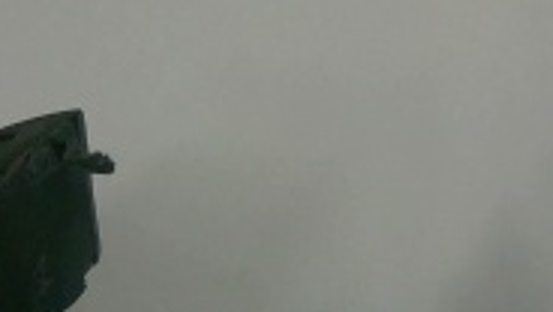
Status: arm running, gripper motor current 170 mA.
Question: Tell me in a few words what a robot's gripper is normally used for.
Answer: Grasping and holding objects

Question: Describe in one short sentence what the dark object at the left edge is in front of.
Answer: The dark object is in front of a plain grey surface.

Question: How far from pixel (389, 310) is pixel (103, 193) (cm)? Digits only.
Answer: 7.5

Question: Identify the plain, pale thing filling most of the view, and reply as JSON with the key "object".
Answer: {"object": "plain grey surface"}

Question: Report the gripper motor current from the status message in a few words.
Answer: 170 mA

